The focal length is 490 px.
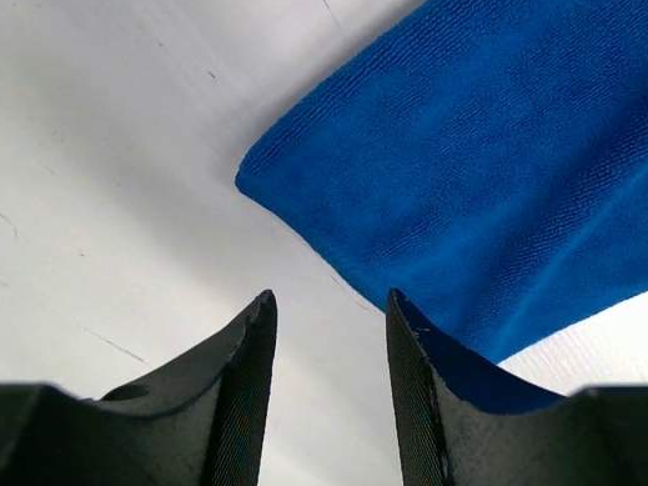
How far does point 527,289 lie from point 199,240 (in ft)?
0.451

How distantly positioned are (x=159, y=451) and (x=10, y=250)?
21.0cm

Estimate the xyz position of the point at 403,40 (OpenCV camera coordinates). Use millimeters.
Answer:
(24, -61, 144)

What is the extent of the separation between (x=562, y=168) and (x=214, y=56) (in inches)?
4.88

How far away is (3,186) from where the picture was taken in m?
0.197

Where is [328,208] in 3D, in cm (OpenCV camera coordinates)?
(0.2, -1.3, 18.4)

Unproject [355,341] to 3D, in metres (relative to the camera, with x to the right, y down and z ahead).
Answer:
(0.015, 0.048, 0.235)

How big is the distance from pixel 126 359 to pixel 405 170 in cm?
18.3

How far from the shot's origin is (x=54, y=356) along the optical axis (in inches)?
10.37

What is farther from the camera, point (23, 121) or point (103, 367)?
point (103, 367)

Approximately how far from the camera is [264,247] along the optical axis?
0.205m

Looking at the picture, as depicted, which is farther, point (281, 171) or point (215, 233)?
point (215, 233)

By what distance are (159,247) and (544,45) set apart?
16.6 centimetres

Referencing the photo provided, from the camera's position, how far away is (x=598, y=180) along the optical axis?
0.537ft

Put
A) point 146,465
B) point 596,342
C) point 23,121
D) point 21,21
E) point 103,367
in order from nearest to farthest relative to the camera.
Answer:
point 146,465 < point 21,21 < point 23,121 < point 596,342 < point 103,367

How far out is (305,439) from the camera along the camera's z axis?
293 mm

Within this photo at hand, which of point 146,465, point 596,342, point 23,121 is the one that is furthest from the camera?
point 596,342

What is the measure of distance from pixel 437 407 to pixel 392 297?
6.6 centimetres

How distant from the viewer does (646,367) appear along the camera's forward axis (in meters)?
0.228

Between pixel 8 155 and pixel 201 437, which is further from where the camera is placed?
pixel 8 155

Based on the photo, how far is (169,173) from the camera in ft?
0.615

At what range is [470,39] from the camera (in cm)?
14.1

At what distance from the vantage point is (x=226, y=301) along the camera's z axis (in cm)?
22.7
